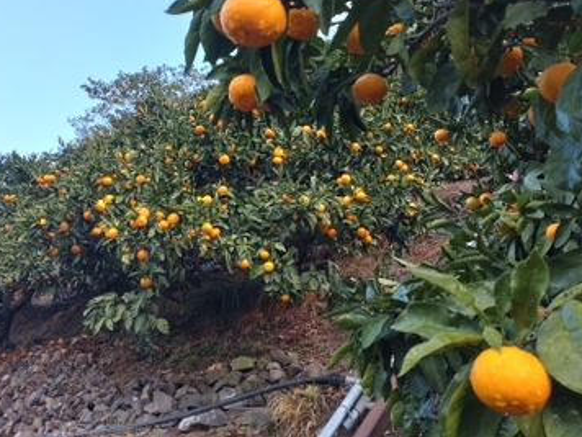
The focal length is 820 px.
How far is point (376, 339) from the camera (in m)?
1.12
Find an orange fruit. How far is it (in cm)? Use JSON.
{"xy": [510, 380], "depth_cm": 71.9}
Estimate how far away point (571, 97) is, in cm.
93.9
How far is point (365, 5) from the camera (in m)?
0.99
